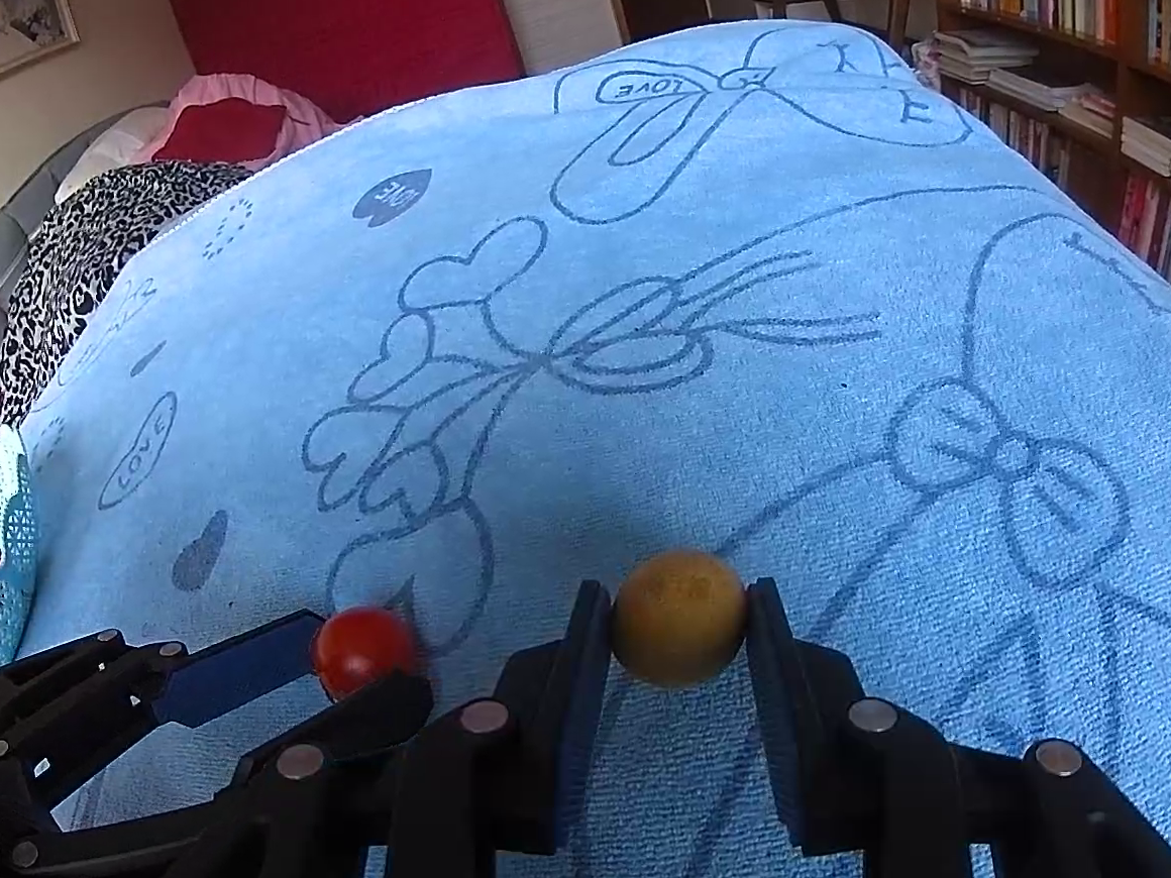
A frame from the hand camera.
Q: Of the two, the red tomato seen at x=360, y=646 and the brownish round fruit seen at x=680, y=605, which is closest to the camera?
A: brownish round fruit
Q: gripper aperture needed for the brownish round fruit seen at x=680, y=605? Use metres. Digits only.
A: 0.024
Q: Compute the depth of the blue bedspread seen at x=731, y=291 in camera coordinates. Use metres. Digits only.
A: 0.223
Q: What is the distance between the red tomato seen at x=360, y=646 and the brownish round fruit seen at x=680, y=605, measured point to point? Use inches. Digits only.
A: 3.3
